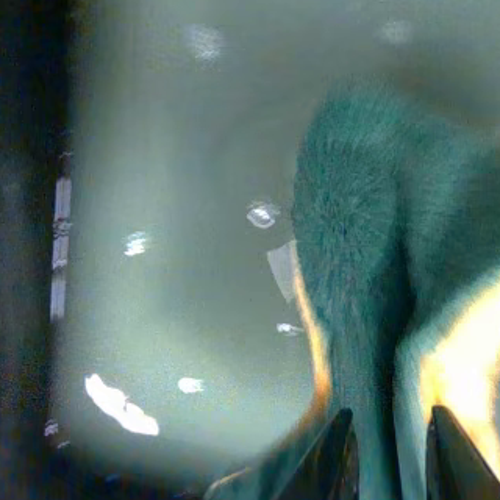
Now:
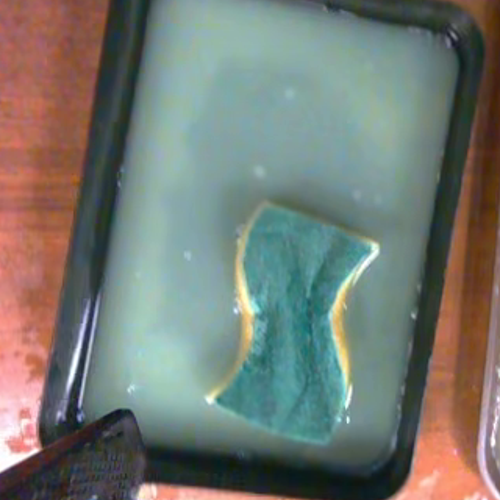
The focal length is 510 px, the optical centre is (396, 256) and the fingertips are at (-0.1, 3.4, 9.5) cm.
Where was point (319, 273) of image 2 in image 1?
[434, 257]
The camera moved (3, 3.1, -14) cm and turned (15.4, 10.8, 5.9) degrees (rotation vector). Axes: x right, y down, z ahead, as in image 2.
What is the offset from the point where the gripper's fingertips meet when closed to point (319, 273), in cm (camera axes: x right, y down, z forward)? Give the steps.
In image 1: (434, 257)
Lens distortion: small
With the camera's turn undone = (434, 257) rotated by (-15.4, -10.8, -5.9) degrees = (344, 399)
Parallax in y = 399 - 273 = 126 px
Pixels from centre = 399 - 256 = 143 px
Depth = (focal length * move down - pixels from centre * move ahead) / parallax = (510 * 3.1 - 143 * (-14)) / 126 = (1581 - (-2002)) / 126 = 3583 / 126 = 28.4 cm
Right of the camera = (x - centre x) * depth / focal length = (319 - 396) * 28.4 / 510 = -4.3 cm
Down from the camera = (y - centre y) * depth / focal length = (273 - 256) * 28.4 / 510 = 0.9 cm
Offset = (right, down, depth) - fingertips = (-4.3, 0.9, 28.4) - (-0.1, 3.4, 9.5) = (-4.2, -2.5, 18.9) cm
Between the fingers? no
